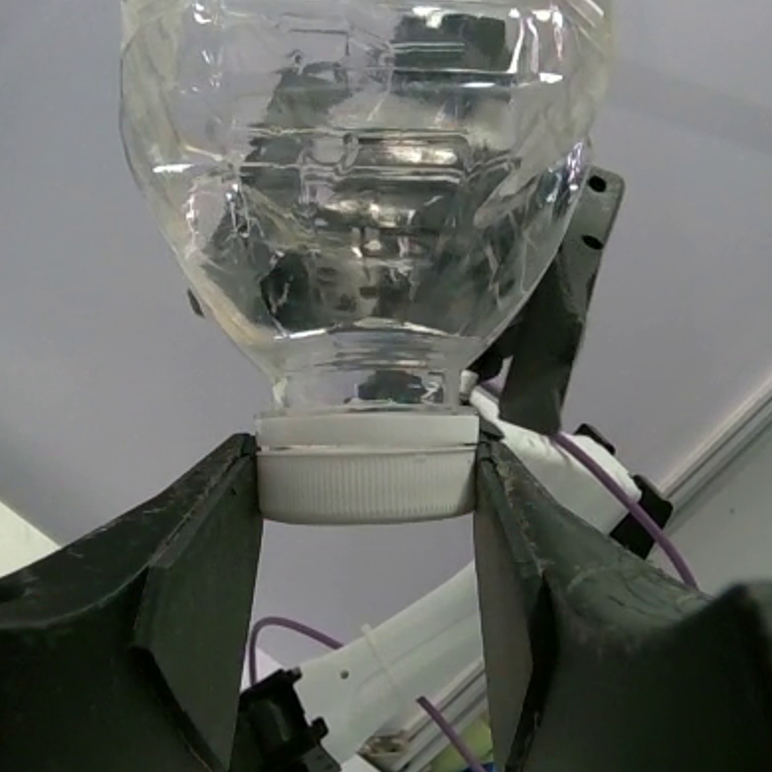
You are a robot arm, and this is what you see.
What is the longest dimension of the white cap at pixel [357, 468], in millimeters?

36

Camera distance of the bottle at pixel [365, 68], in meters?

0.103

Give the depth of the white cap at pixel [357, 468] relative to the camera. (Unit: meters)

0.126

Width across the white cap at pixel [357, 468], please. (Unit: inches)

0.7

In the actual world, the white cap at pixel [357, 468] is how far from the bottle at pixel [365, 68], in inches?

2.4

